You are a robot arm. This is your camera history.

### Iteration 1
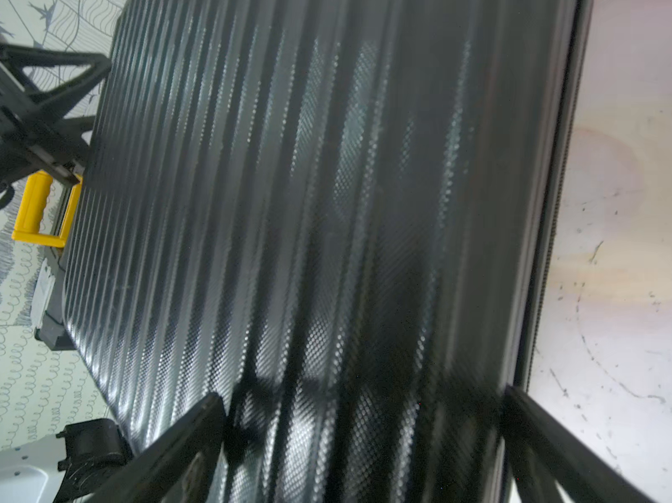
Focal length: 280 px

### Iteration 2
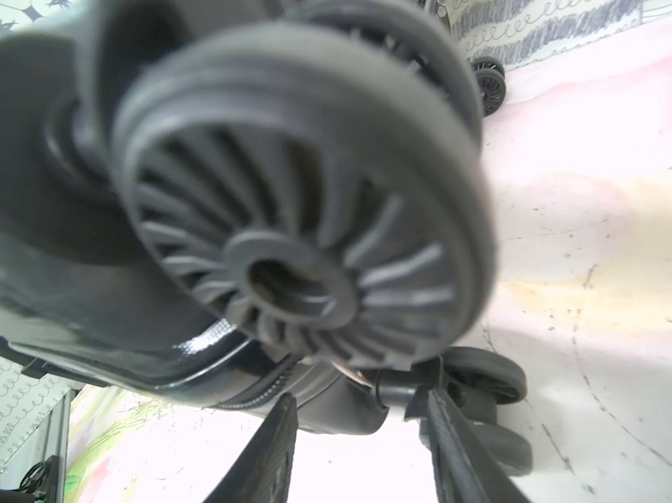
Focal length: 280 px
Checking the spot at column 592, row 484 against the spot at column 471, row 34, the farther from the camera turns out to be the spot at column 471, row 34.
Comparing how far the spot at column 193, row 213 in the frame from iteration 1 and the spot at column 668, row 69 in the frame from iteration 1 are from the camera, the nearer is the spot at column 193, row 213 in the frame from iteration 1.
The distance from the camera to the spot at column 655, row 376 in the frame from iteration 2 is 5.0 inches.
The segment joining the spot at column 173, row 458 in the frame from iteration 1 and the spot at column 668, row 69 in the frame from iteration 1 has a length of 14.2 inches.
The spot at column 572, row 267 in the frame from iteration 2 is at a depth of 6.9 inches.
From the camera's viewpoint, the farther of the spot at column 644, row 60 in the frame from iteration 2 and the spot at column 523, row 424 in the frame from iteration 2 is the spot at column 644, row 60 in the frame from iteration 2.
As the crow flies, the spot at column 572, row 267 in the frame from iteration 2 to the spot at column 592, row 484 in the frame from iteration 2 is 4.5 inches.
